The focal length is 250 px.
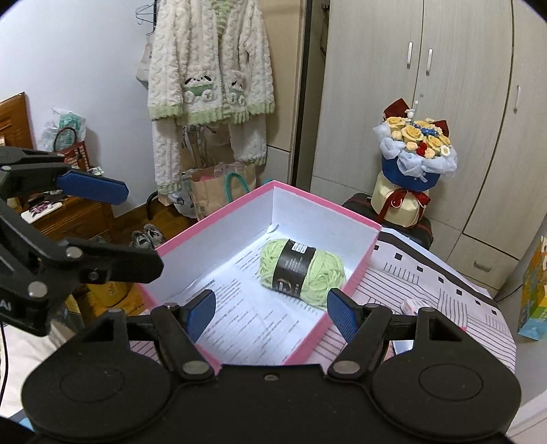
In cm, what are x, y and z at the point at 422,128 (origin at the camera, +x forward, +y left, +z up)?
(58.7, -43.4, 31.2)

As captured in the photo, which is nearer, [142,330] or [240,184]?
[142,330]

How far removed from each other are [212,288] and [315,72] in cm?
110.2

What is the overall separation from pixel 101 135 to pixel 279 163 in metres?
1.029

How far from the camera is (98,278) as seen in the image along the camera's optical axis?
3.51 inches

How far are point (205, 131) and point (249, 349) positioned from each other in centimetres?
135.1

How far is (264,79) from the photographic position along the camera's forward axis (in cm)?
94.8

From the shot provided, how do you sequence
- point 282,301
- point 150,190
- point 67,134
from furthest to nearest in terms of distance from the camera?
point 150,190 → point 67,134 → point 282,301

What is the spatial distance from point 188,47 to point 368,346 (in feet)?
3.312

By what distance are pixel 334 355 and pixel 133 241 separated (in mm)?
1357

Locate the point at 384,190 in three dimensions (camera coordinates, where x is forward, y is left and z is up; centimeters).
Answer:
(76.3, -37.1, 15.1)

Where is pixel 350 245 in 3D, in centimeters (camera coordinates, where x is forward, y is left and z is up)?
(39.9, -12.9, -1.4)

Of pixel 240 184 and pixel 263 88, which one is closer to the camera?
pixel 263 88

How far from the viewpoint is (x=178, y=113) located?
2.596 feet

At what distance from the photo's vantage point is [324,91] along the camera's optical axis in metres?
0.869

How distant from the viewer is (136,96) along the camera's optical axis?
116.3 centimetres

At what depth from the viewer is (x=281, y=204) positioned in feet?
1.504

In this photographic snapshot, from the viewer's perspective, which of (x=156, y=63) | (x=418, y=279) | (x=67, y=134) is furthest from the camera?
(x=67, y=134)

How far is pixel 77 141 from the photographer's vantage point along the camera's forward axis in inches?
37.23

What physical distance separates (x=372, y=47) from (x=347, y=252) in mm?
792

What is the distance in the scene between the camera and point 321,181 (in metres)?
1.095

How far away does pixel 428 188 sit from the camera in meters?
0.657

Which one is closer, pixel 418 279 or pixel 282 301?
pixel 282 301
